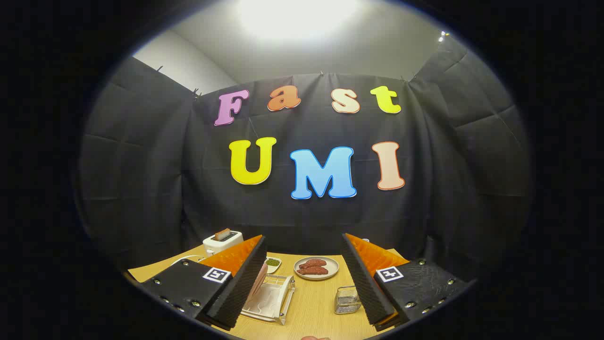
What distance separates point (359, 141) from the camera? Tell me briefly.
From the viewpoint of this photo, point (359, 141) is 83.4 cm away.
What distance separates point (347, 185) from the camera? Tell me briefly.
From the viewpoint of this photo, point (347, 185) is 80.1 cm away.
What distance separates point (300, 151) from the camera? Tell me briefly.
From the viewpoint of this photo, point (300, 151) is 84.5 cm away.
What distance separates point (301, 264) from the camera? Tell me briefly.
From the viewpoint of this photo, point (301, 264) is 59.4 cm away.
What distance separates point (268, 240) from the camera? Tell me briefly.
From the viewpoint of this photo, point (268, 240) is 78.4 cm away.
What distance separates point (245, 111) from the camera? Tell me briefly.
From the viewpoint of this photo, point (245, 111) is 91.6 cm away.
